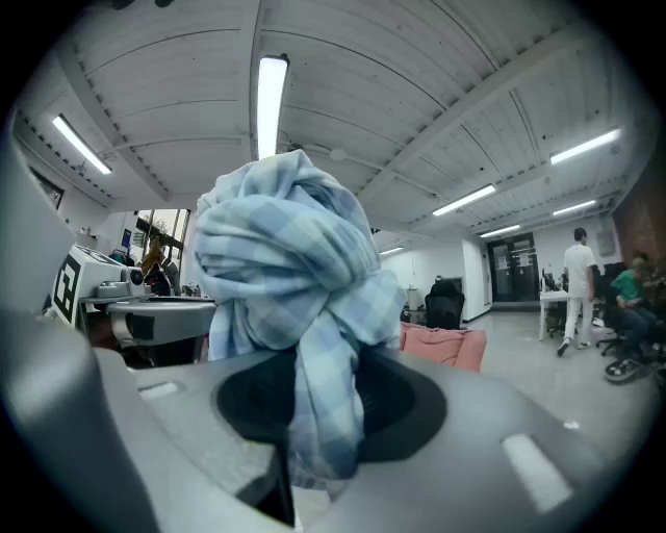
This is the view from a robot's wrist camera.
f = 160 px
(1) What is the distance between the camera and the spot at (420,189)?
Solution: about 2.68 m
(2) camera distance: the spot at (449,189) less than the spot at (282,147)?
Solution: no
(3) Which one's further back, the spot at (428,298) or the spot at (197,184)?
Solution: the spot at (197,184)
